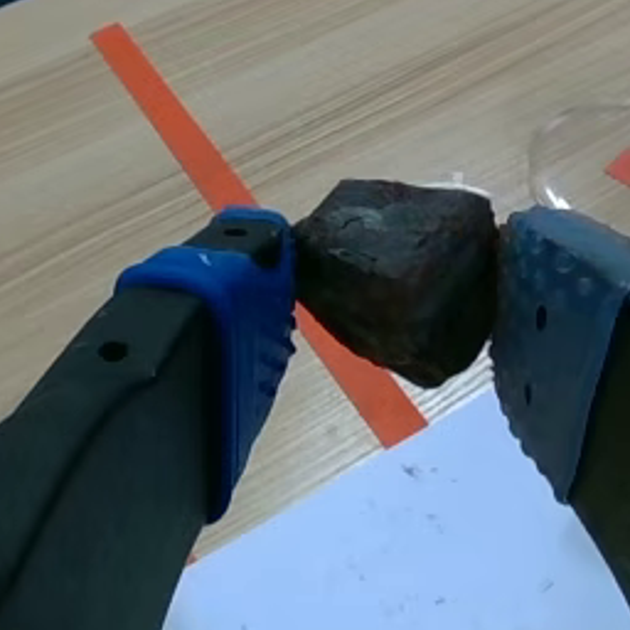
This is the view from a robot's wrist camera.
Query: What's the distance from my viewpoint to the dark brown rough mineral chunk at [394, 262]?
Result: around 131 millimeters
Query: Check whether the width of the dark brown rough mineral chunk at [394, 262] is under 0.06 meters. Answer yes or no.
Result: yes
